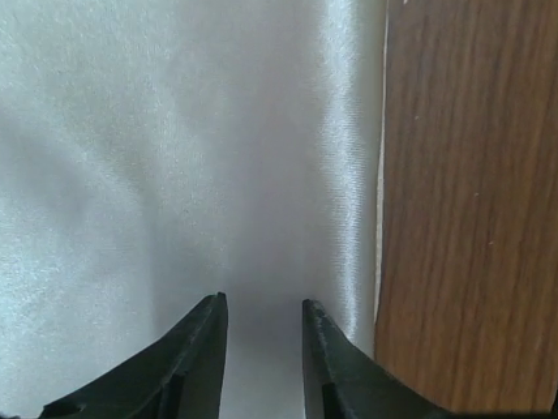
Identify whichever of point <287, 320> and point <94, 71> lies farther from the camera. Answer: Between point <287, 320> and point <94, 71>, the greater distance from the camera belongs to point <287, 320>.
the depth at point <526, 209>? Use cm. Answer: Measured from the camera, point <526, 209> is 17.7 cm away.
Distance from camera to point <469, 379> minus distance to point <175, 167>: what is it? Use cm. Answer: The additional distance from the camera to point <469, 379>, beyond point <175, 167>, is 4.0 cm.
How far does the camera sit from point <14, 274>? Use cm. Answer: The distance from the camera to point <14, 274> is 15.1 cm.
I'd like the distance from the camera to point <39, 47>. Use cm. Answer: From the lens, point <39, 47> is about 13.7 cm away.
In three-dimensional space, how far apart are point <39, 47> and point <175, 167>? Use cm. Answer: The actual distance between point <39, 47> and point <175, 167> is close to 4.7 cm.
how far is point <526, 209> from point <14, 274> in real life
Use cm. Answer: Point <14, 274> and point <526, 209> sit about 16.9 cm from each other.
